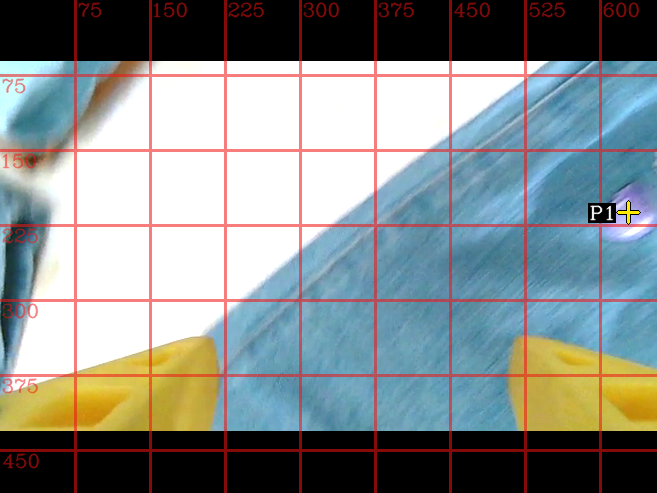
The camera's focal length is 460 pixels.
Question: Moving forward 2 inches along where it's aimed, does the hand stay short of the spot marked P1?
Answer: Yes

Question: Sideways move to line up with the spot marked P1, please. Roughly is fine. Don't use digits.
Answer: Right five inches

